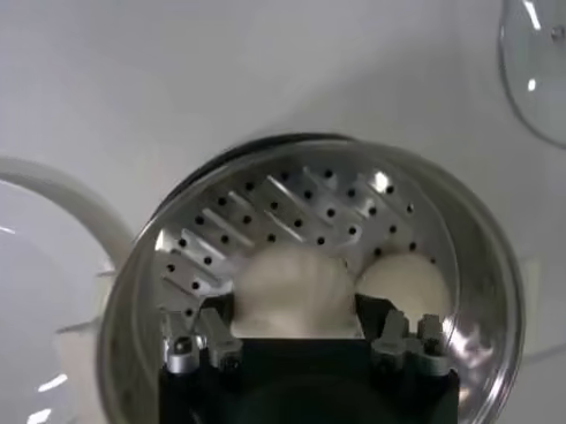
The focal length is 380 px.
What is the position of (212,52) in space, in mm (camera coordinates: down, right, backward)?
(-172, -76, -405)

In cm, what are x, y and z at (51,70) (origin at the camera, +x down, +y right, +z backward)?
(-14.5, -23.8, -38.2)

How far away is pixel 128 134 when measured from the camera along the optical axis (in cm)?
40.8

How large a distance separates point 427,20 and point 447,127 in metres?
0.127

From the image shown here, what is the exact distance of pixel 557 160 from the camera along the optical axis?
50.7 cm

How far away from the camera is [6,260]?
0.413m

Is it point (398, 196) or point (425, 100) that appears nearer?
point (398, 196)

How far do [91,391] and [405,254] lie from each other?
260mm

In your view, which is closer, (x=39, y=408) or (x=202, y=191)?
(x=202, y=191)

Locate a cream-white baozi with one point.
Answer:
[292,287]

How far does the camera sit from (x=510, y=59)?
461 millimetres

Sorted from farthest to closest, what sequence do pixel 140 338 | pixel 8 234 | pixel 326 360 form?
pixel 8 234 > pixel 140 338 > pixel 326 360

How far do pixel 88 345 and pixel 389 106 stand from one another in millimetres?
391

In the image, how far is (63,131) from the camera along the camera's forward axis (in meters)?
0.397

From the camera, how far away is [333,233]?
1.029 feet

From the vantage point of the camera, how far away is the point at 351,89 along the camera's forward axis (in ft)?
1.439

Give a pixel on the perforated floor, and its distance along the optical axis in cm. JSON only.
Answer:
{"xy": [285, 213], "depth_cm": 30.4}

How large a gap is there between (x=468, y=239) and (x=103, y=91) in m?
0.381

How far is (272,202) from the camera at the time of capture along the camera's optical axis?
0.987 ft
